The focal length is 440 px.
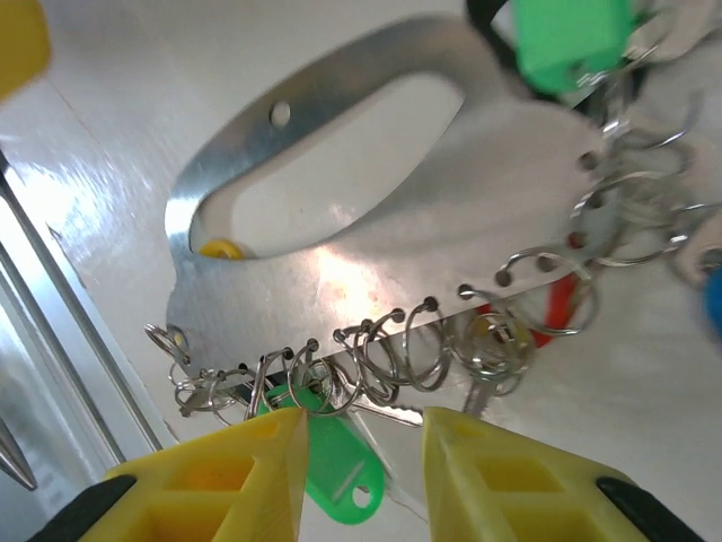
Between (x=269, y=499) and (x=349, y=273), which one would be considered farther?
(x=349, y=273)

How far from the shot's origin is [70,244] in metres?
0.20

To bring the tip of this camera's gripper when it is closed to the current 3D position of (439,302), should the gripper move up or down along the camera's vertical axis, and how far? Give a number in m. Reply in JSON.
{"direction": "up", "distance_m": 0.025}

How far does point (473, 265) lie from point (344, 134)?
0.05m

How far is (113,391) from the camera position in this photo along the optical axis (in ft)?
0.66

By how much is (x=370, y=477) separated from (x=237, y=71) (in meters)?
0.14

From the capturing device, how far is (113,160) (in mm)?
177

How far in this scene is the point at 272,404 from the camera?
0.14 meters

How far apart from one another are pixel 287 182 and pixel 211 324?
61mm

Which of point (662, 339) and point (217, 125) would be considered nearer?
point (662, 339)

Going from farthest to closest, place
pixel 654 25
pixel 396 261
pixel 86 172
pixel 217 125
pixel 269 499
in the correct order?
pixel 86 172 → pixel 217 125 → pixel 396 261 → pixel 654 25 → pixel 269 499

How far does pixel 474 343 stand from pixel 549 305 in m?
0.02

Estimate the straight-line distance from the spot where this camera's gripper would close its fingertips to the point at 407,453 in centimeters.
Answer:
5.0

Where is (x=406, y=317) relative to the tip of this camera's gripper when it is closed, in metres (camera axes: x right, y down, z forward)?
(0.012, -0.021, 0.030)

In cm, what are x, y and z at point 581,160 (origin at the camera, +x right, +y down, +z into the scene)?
(5.2, -2.6, 10.3)

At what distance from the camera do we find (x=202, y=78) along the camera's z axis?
0.15 meters

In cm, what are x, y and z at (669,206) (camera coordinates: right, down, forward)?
(6.9, -1.4, 9.7)

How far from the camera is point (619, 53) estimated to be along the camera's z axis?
9.1cm

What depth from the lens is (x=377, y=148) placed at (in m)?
0.12

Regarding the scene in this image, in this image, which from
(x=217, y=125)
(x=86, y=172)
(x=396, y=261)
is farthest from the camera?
(x=86, y=172)

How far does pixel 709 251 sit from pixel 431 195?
0.209ft

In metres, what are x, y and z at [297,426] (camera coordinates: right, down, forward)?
(-0.011, 0.029, 0.082)

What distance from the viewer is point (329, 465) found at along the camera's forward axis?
0.444ft

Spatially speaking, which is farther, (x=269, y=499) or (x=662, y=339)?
(x=662, y=339)

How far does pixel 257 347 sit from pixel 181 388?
3.1cm

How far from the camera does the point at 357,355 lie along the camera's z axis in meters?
0.13

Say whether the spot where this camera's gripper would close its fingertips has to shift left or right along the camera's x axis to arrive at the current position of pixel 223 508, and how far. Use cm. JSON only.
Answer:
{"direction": "left", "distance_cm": 1.9}
